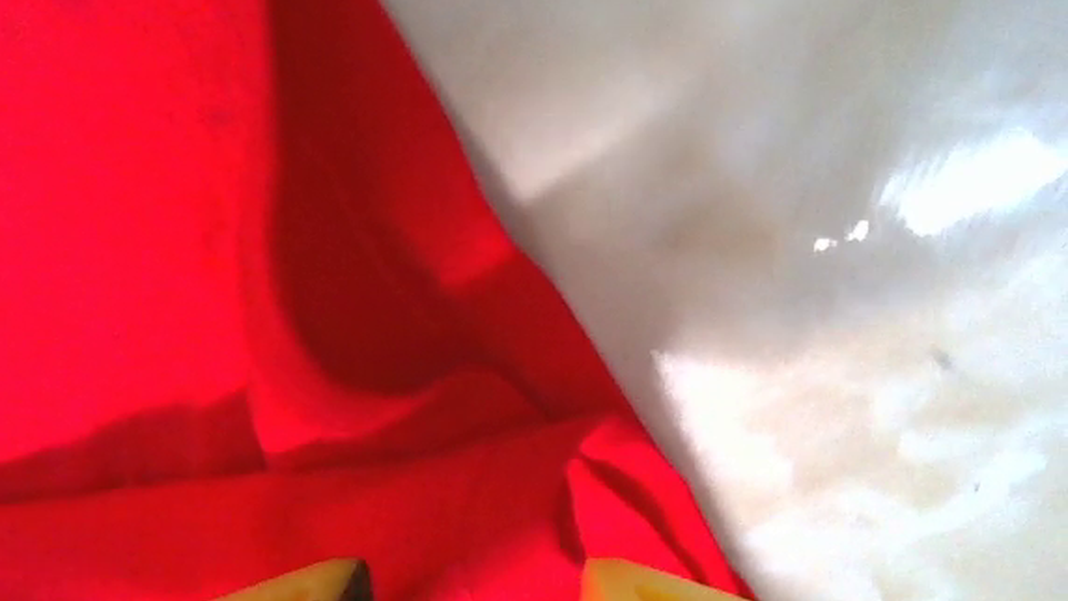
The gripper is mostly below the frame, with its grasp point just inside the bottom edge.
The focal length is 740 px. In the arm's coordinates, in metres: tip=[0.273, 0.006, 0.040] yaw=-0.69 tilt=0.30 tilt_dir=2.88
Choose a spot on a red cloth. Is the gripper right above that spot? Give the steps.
Red cloth: pixel (174, 189)
Where the gripper would land: (513, 477)
Error right in the picture ≈ -0.053 m
Error up in the picture ≈ 0.038 m
Picture right, in the arm's axes = (cos(yaw), sin(yaw)) = (cos(-0.69), sin(-0.69)) = (0.771, -0.637)
Picture up, in the arm's axes = (-sin(yaw), cos(yaw)) = (0.637, 0.771)
Move = error right * picture right + error up * picture up = -0.053 * (0.771, -0.637) + 0.038 * (0.637, 0.771) = (-0.017, 0.063) m
Goal = tip + move = (0.273, 0.006) + (-0.017, 0.063) = (0.256, 0.069) m
Distance to move = sqrt((-0.017)^2 + 0.063^2) = 0.065 m
Lined up (within 0.02 m)? 0.065 >= 0.02, so no
